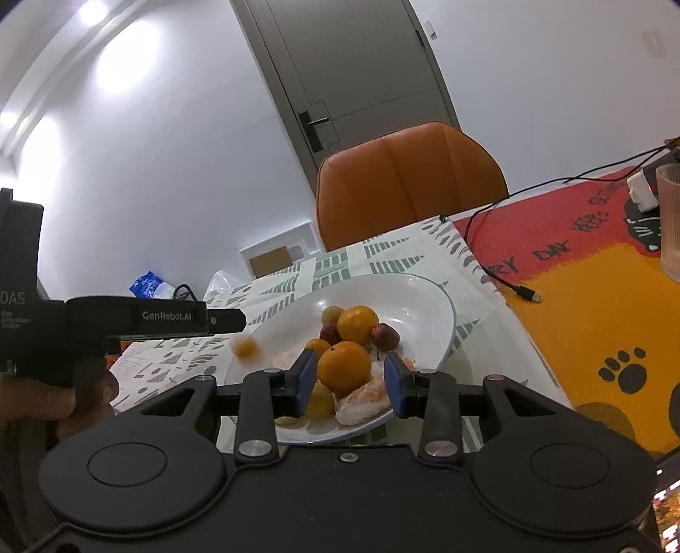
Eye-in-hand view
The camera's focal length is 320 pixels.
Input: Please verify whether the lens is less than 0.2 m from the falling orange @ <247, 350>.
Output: no
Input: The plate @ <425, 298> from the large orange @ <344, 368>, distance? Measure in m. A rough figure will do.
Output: 0.10 m
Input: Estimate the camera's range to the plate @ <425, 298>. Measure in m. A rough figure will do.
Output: Roughly 0.27 m from the viewpoint.
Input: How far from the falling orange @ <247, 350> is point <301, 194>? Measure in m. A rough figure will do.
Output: I'd say 1.49 m.
